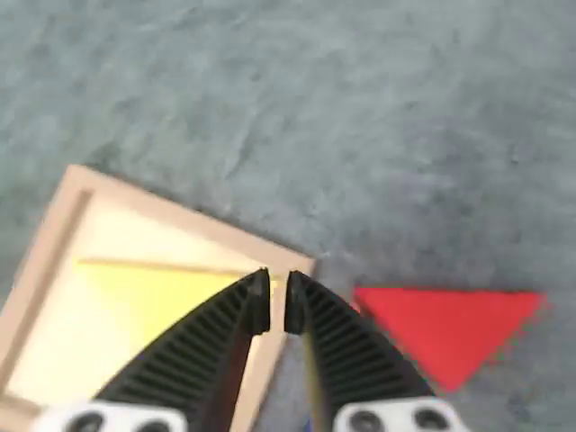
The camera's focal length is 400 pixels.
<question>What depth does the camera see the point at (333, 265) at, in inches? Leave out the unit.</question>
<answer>8.1</answer>
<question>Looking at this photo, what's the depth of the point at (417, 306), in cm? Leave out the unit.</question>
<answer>19.8</answer>
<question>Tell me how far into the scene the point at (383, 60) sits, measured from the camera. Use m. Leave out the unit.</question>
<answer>0.216</answer>
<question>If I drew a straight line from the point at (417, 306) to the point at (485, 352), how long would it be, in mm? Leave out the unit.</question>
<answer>40</answer>
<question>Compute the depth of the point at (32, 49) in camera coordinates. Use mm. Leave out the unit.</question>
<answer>212</answer>
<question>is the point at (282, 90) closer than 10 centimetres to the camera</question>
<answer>Nope.</answer>
